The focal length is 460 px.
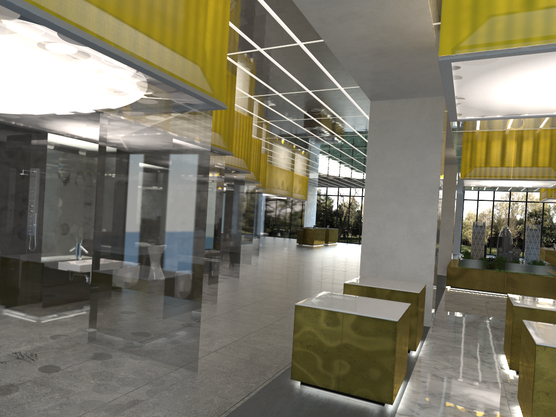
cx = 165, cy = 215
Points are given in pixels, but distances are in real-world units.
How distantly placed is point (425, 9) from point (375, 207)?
5.86 m

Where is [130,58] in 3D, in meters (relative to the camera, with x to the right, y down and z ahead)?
(-0.36, -1.63, 4.81)

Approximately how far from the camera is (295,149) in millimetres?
23964

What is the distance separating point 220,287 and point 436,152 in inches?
278

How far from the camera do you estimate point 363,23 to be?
7056mm

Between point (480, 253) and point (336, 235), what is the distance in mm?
28744

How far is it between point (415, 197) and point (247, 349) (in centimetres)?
604

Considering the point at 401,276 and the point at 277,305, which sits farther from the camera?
the point at 277,305

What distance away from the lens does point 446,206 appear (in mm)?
22437

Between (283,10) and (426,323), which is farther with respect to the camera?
(426,323)

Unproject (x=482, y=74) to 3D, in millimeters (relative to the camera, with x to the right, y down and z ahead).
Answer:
(3719, -1654, 5418)

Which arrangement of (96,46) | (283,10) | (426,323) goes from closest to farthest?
1. (96,46)
2. (283,10)
3. (426,323)

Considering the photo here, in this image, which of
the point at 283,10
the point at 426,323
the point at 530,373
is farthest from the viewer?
the point at 426,323

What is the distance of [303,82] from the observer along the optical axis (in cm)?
1219

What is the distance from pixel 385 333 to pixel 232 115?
7.39 m

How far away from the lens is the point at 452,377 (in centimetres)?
725

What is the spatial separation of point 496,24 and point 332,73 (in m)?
6.74

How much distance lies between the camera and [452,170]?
22325 millimetres

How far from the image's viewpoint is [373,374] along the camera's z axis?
585 centimetres

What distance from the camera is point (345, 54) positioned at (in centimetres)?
844

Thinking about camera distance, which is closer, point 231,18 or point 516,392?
point 516,392

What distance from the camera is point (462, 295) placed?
16.2 m

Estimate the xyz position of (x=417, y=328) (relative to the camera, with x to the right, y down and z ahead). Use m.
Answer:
(4.46, 2.01, 8.22)
